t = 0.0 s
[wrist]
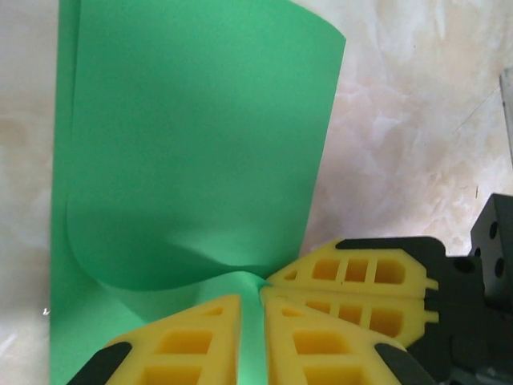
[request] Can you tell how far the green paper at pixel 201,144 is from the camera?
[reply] About 10.5 centimetres
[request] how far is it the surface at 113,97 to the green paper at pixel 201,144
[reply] About 3.0 centimetres
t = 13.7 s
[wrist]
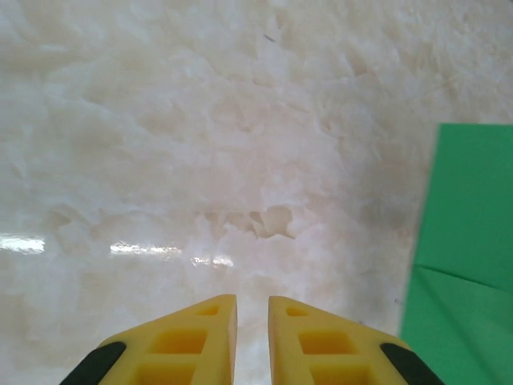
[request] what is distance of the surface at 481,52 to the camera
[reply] About 45.3 centimetres
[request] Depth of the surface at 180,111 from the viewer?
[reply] About 23.0 centimetres
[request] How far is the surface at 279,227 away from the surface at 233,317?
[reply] About 17.3 centimetres
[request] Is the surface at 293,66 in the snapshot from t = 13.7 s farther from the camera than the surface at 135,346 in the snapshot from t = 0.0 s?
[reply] Yes
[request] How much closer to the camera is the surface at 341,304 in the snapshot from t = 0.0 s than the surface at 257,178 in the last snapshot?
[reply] 15.3 centimetres
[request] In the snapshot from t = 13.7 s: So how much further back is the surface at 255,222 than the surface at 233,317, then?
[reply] About 16.2 centimetres
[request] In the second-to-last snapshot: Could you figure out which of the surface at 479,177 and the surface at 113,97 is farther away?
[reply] The surface at 479,177
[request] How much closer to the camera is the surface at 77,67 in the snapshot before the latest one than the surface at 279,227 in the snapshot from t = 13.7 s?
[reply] 17.5 centimetres
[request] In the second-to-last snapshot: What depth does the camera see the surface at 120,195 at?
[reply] About 9.5 centimetres
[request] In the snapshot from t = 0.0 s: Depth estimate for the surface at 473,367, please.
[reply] About 7.4 centimetres
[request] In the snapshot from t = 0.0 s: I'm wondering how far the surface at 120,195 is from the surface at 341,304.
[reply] About 7.7 centimetres
